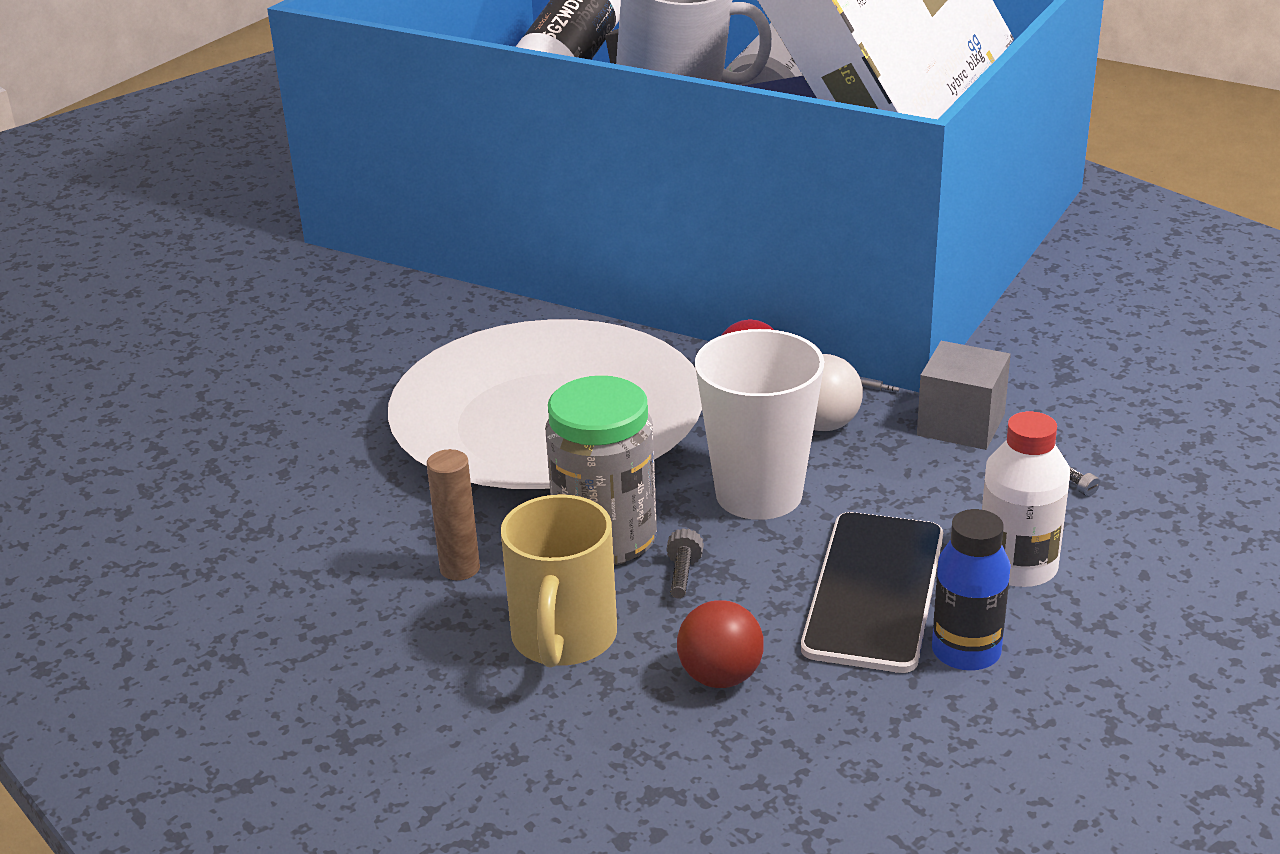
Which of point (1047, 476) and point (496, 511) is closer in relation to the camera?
point (1047, 476)

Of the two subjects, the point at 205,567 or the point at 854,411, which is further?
the point at 854,411

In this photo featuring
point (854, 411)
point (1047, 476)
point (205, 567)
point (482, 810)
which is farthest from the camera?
point (854, 411)

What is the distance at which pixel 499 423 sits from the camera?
128.5 cm

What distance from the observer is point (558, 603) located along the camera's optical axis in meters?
1.032

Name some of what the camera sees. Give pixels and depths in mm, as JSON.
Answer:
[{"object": "cup", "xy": [759, 425], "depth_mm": 1124}, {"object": "jar", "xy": [606, 456], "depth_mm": 1085}]

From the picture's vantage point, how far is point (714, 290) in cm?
135.5

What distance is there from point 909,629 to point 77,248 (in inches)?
35.23

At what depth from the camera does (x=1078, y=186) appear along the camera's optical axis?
1580mm

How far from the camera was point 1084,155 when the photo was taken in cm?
157.1

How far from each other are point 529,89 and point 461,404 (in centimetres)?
25.6

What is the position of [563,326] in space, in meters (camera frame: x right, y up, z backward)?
(-0.061, 0.080, -1.367)

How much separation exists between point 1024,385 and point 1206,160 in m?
1.961

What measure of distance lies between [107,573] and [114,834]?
0.811 ft

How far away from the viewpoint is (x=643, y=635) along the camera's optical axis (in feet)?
3.543

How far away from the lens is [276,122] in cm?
179.4

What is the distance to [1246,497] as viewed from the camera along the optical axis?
117.9 centimetres

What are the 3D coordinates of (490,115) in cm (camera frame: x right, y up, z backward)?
(-12.0, 25.1, -137.7)
